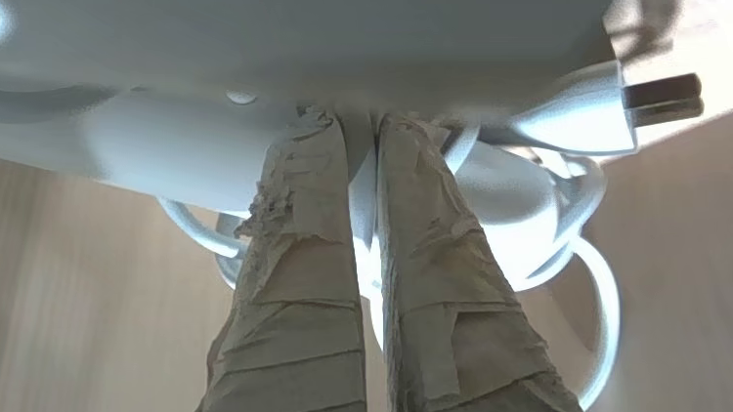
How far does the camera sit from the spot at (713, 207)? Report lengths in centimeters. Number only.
29.4
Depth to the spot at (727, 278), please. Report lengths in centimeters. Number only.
28.4
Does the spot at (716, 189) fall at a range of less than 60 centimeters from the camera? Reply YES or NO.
YES
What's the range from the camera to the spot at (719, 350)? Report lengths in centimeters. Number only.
28.4
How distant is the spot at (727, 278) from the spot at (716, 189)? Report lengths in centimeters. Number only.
3.9
